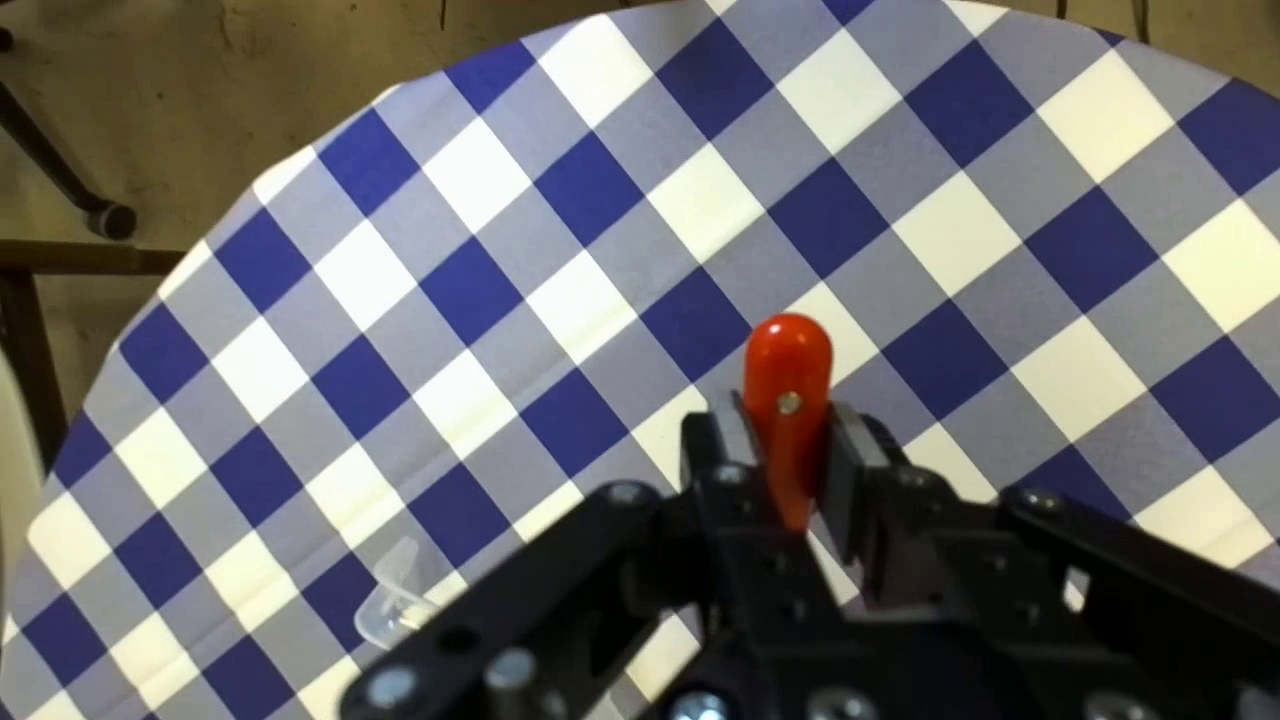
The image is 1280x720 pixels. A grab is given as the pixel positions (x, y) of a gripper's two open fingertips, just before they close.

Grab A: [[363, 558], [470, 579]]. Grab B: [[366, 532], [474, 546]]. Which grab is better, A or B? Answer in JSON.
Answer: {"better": "A", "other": "slips"}

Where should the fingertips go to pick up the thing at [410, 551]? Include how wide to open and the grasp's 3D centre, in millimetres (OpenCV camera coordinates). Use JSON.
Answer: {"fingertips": [[389, 610], [408, 527]], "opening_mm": 41, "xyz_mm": [-111, 96, 339]}

